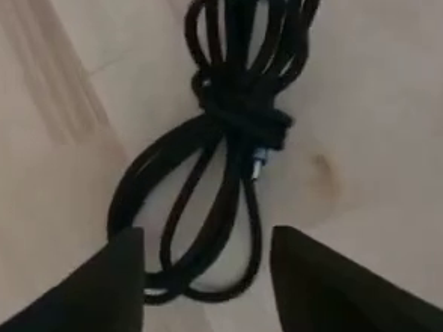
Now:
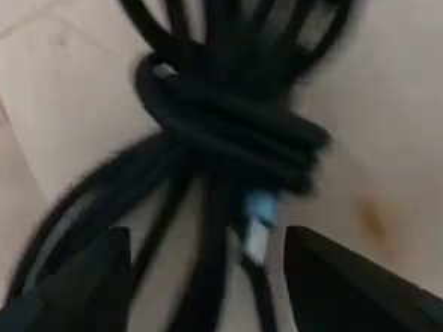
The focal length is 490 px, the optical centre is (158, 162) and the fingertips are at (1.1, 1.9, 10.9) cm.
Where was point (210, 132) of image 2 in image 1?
[234, 117]
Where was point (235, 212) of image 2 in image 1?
[247, 157]
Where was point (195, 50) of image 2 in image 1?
[223, 71]
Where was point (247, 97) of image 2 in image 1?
[254, 99]
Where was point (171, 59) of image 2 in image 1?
[211, 77]
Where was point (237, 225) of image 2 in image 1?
[245, 167]
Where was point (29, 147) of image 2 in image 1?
[121, 136]
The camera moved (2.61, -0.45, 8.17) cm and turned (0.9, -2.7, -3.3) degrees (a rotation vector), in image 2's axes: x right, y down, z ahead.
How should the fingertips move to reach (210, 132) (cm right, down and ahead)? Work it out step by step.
Same point in image 1: (234, 117)
Lens distortion: small
Corrected for the turn = (234, 117) rotated by (-0.9, 2.7, 3.3) degrees = (260, 130)
Parallax in x = 260 - 210 = 50 px
Pixels from centre = 260 - 158 = 102 px
Depth = (focal length * move right - pixels from centre * move ahead) / parallax = (490 * 2.61 - 102 * 8.17) / 50 = (1278.9 - 833.34) / 50 = 445.56 / 50 = 8.9 cm
Right of the camera = (x - centre x) * depth / focal length = (210 - 158) * 8.9 / 490 = 0.9 cm
Down from the camera = (y - centre y) * depth / focal length = (132 - 162) * 8.9 / 490 = -0.5 cm
From the fingertips = (right, down, depth) - fingertips = (0.9, -0.5, 8.9) - (1.1, 1.9, 10.9) = (-0.2, -2.4, -2.0) cm
Would closing now pinch that exact spot? no
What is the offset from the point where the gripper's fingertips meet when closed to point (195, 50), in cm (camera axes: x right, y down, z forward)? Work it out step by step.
Same point in image 1: (223, 71)
Lens distortion: small
Corrected for the turn = (223, 71) rotated by (-0.9, 2.7, 3.3) degrees = (251, 83)
Parallax in x = 251 - 195 = 56 px
Pixels from centre = 251 - 158 = 93 px
Depth = (focal length * move right - pixels from centre * move ahead) / parallax = (490 * 2.61 - 93 * 8.17) / 56 = (1278.9 - 759.81) / 56 = 519.09 / 56 = 9.3 cm
Right of the camera = (x - centre x) * depth / focal length = (195 - 158) * 9.3 / 490 = 0.7 cm
Down from the camera = (y - centre y) * depth / focal length = (50 - 162) * 9.3 / 490 = -2.1 cm
From the fingertips = (right, down, depth) - fingertips = (0.7, -2.1, 9.3) - (1.1, 1.9, 10.9) = (-0.4, -4.0, -1.6) cm
Would closing now pinch that exact spot? no
